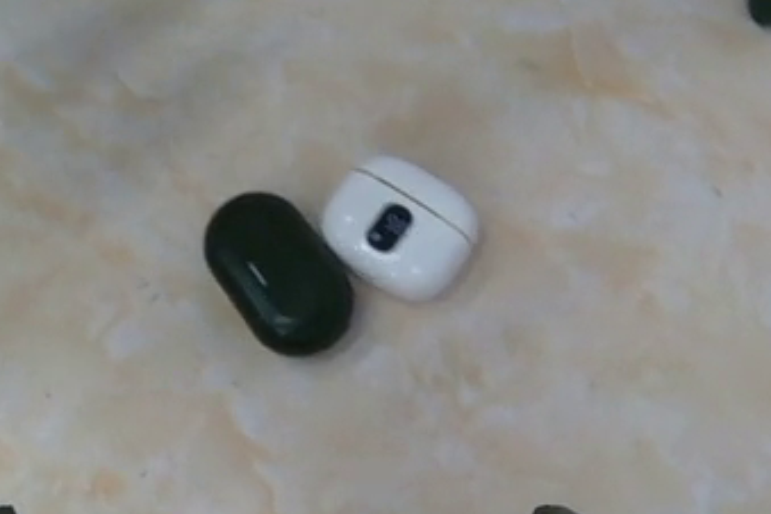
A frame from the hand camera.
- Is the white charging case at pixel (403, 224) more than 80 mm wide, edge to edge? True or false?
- False.
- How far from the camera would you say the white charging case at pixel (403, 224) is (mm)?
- ~351 mm.
